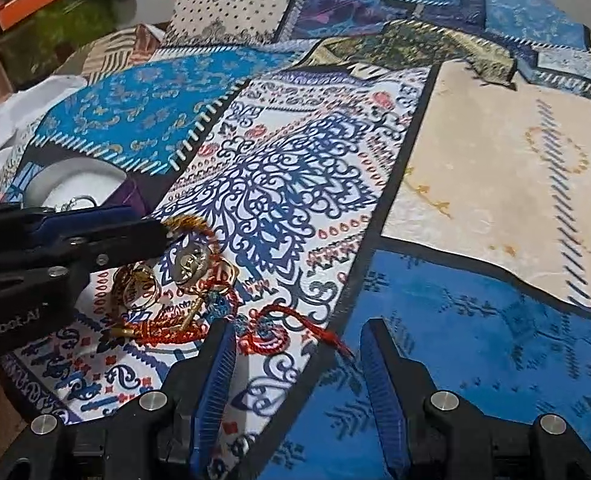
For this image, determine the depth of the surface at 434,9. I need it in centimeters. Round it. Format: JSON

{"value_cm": 53}

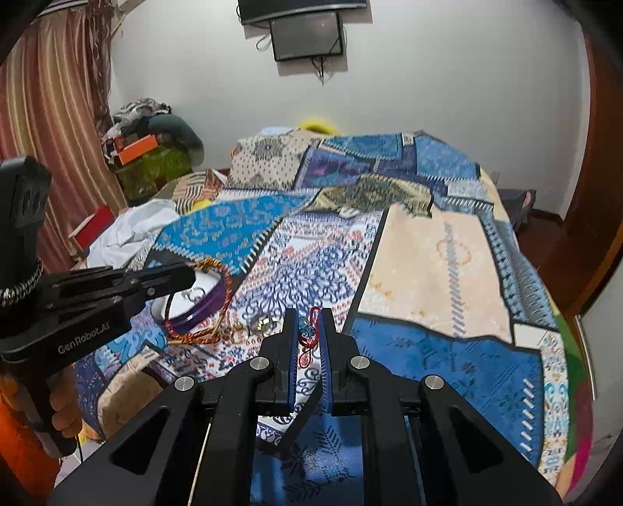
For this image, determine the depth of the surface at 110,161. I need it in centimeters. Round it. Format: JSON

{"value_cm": 121}

